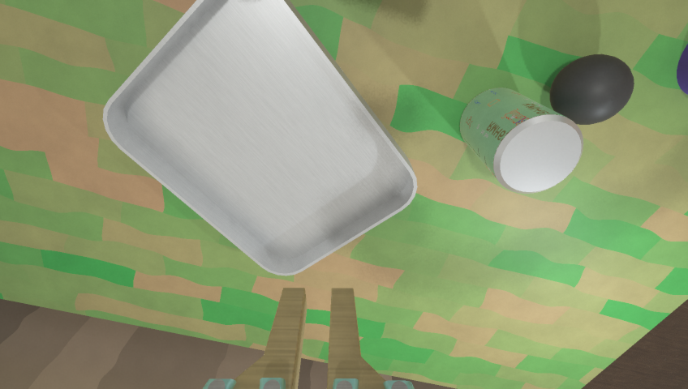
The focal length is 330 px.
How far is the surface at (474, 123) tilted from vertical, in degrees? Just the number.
0
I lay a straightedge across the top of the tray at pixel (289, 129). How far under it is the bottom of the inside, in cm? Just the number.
3.1
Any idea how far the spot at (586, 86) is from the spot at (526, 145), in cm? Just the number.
9.4
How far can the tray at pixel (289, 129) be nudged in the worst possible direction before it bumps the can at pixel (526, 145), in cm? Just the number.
6.6
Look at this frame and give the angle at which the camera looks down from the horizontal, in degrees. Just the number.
60
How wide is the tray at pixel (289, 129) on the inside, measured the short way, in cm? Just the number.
23.3
